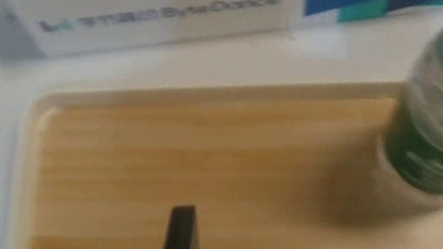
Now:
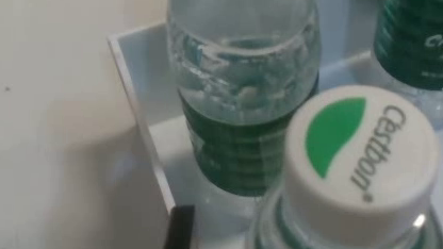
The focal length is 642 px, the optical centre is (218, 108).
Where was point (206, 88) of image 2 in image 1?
out of view
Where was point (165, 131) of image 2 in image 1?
out of view
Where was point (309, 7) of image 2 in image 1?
out of view
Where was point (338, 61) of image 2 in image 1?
out of view
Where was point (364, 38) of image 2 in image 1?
out of view
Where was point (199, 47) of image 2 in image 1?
out of view
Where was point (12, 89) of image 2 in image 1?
out of view
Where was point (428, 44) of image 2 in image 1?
out of view
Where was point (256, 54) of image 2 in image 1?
out of view
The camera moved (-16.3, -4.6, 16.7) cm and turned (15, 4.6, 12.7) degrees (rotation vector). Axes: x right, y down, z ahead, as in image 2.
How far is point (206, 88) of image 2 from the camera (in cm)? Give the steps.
Same point in image 1: out of view, so can't triangulate
Estimated depth ~ 24.1 cm
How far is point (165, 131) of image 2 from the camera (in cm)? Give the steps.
Same point in image 1: out of view, so can't triangulate
Estimated depth ~ 36.6 cm
